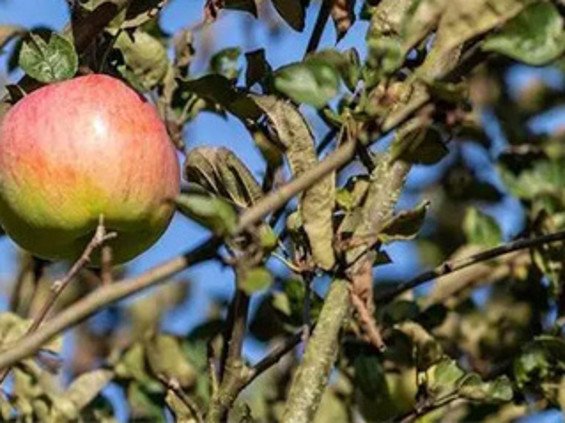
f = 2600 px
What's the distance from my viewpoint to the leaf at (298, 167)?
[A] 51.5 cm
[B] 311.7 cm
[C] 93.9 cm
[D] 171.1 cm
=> C
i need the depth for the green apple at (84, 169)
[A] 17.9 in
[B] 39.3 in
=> B
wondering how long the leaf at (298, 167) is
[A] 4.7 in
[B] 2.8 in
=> B
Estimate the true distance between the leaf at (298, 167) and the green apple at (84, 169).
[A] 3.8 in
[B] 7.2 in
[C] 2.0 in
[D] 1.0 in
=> A
